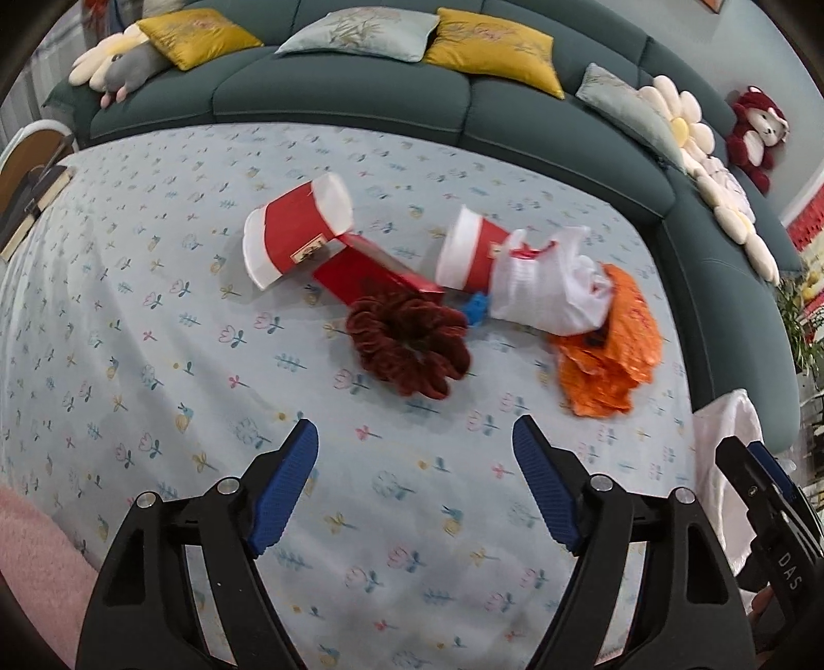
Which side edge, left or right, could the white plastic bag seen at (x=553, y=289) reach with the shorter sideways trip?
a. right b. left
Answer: a.
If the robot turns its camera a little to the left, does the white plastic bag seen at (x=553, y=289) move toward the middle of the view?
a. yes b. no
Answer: b.
